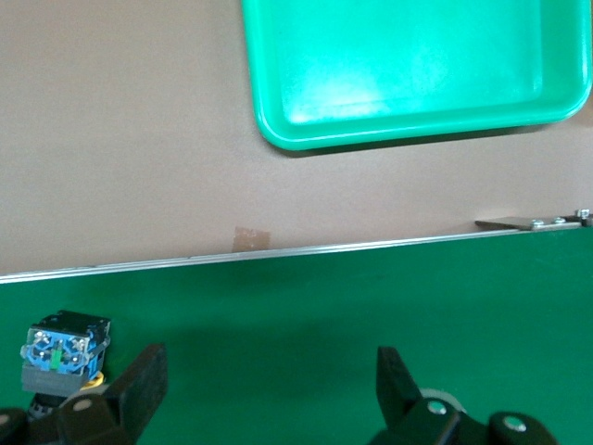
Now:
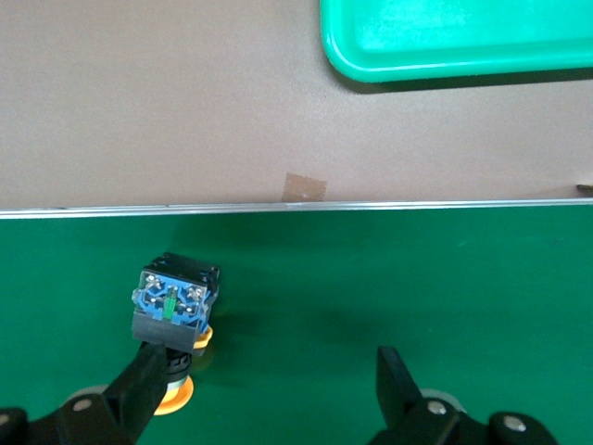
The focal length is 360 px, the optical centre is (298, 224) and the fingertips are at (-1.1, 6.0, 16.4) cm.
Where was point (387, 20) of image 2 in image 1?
[309, 100]
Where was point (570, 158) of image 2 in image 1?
[466, 200]
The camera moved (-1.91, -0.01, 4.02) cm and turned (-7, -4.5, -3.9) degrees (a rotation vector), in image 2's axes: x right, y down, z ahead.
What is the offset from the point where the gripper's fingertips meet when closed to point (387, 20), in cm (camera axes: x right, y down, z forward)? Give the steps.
Same point in image 1: (309, 100)
Lens distortion: small
Corrected for the turn = (309, 100) rotated by (7, 4.5, 3.9) degrees = (349, 49)
Shift in x = 349 - 387 = -38 px
Pixels from centre = 349 - 298 = 51 px
Depth = (focal length * move right - pixels from centre * move ahead) / shift = (360 * (-1.91) - 51 * 4.02) / (-38) = (-687.6 - 205.02) / (-38) = -892.62 / (-38) = 23.5 cm
Right of the camera = (x - centre x) * depth / focal length = (387 - 298) * 23.5 / 360 = 5.8 cm
Down from the camera = (y - centre y) * depth / focal length = (20 - 224) * 23.5 / 360 = -13.3 cm
From the fingertips = (right, down, depth) - fingertips = (5.8, -13.3, 23.5) - (-1.1, 6.0, 16.4) = (6.9, -19.3, 7.1) cm
Would the fingertips close on that exact spot? no
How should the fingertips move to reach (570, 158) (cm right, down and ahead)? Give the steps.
Same point in image 1: (466, 200)
Lens distortion: small
Corrected for the turn = (466, 200) rotated by (7, 4.5, 3.9) degrees = (507, 167)
Shift in x = 507 - 570 = -63 px
Pixels from centre = 507 - 298 = 209 px
Depth = (focal length * move right - pixels from centre * move ahead) / shift = (360 * (-1.91) - 209 * 4.02) / (-63) = (-687.6 - 840.18) / (-63) = -1527.78 / (-63) = 24.3 cm
Right of the camera: about 18.6 cm
Down from the camera: about -4.5 cm
From the fingertips = (right, down, depth) - fingertips = (18.6, -4.5, 24.3) - (-1.1, 6.0, 16.4) = (19.7, -10.5, 7.9) cm
Would the fingertips close on that exact spot? no
